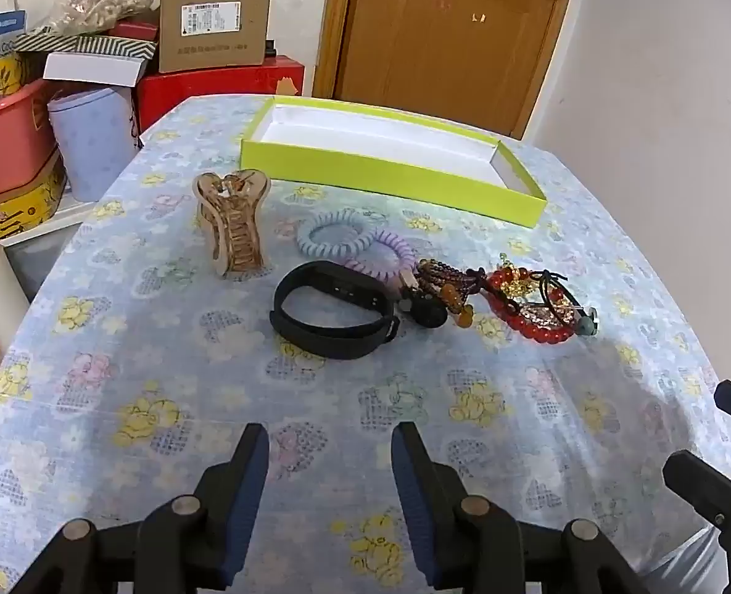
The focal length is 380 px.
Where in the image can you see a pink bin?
[0,145]

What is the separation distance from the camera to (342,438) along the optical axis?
0.517 ft

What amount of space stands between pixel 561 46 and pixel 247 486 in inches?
67.65

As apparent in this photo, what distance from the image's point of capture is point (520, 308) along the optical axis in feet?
0.774

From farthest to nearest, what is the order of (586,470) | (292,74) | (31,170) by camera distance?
(292,74) > (31,170) > (586,470)

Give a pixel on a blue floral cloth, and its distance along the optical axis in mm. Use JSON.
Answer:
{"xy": [210, 379], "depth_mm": 163}

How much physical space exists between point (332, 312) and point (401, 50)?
1.080 meters

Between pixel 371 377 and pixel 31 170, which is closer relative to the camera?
pixel 371 377

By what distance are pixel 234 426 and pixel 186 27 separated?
0.847 m

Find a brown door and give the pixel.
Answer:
[445,15]

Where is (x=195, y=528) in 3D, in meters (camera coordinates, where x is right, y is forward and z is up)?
(-0.035, 0.062, -0.048)

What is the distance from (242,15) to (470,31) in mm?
741

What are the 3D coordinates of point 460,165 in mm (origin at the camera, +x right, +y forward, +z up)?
(110, 408, 151)

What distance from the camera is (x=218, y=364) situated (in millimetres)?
170

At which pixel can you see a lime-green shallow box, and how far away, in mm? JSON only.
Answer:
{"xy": [383, 166], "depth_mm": 300}

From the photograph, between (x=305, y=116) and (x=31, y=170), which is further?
(x=31, y=170)

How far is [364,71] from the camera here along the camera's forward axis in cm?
97.9

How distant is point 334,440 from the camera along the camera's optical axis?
156 millimetres

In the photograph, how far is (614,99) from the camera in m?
1.047

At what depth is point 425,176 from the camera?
306 millimetres

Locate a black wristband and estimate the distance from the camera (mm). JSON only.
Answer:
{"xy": [334, 311], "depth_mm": 210}

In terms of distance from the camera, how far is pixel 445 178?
30.7cm
